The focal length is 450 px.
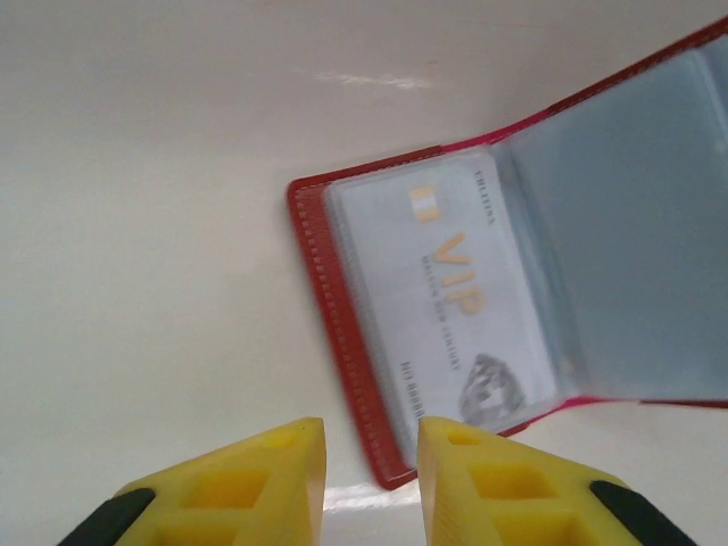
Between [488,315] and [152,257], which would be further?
[488,315]

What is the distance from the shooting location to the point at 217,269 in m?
0.14

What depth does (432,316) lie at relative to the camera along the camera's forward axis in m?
0.16

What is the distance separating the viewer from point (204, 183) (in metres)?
0.14

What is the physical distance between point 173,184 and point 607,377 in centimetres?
15.7

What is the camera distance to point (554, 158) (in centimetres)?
15.0

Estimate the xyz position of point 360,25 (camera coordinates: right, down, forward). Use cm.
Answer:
(-0.2, -8.6, 15.6)

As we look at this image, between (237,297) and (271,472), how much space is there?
8.2 cm

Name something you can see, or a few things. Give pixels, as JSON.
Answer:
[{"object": "bare sleeve", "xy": [637, 228]}]

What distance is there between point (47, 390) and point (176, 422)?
0.04 meters

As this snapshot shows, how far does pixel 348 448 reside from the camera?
0.15 meters

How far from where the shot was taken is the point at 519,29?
16.8 cm

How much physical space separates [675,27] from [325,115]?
0.15 meters

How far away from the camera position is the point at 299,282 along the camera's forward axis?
5.81 inches

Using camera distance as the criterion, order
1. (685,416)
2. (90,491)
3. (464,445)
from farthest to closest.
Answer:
1. (685,416)
2. (90,491)
3. (464,445)

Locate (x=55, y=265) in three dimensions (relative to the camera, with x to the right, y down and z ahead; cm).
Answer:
(-9.4, -0.2, 13.4)

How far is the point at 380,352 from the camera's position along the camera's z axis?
0.498ft

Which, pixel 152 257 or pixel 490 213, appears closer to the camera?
pixel 152 257
